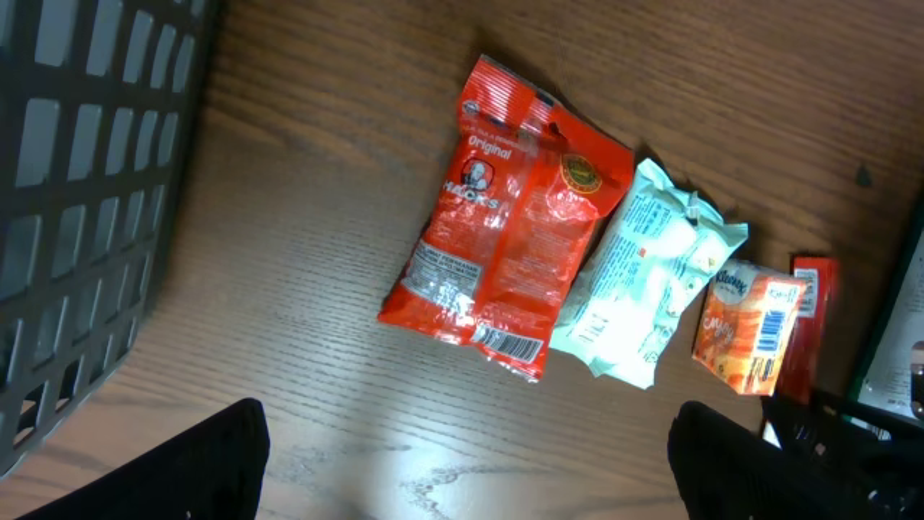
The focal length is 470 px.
Operator: Should the operator aim the camera further left or right to frame the red snack packet @ x=816, y=269 in the middle?
Robot: Right
Operator: Suppose the red snack packet @ x=816, y=269 stays put and the gripper edges left from the camera's view. Does the gap between them shrink?
Robot: No
